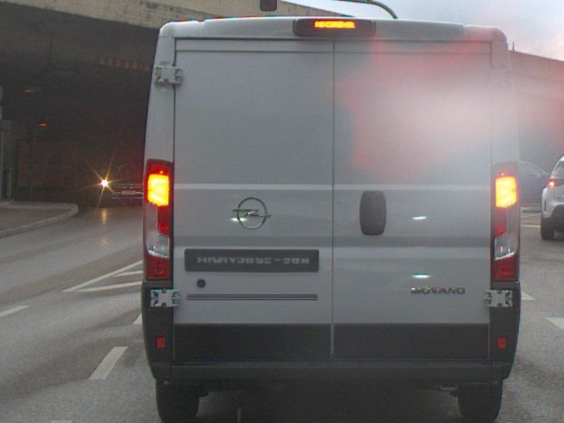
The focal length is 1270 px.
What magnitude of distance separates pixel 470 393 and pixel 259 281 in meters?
1.23

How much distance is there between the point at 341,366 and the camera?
6.63 m

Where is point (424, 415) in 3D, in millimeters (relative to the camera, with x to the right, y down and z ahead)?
(815, 1108, 7262)

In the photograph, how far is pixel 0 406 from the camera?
8.13 metres

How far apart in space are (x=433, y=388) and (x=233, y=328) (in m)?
1.10

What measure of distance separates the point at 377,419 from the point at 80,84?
44311mm

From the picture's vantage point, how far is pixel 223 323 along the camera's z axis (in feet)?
22.0

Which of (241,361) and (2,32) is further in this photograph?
(2,32)

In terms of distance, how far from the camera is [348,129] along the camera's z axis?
21.9 ft

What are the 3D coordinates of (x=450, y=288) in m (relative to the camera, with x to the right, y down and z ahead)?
(0.88, 0.39, 6.63)

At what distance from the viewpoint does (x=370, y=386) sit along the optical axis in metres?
6.76

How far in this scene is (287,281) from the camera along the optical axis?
671 centimetres

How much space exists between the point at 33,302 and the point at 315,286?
25.7 feet

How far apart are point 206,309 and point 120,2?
3367 centimetres

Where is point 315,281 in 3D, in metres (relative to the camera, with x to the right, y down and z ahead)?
(0.17, 0.35, 6.69)

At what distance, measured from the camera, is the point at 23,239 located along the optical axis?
82.2 feet

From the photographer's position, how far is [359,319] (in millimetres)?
6670

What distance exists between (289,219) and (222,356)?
0.76 m

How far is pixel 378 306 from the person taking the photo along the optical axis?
21.9 ft
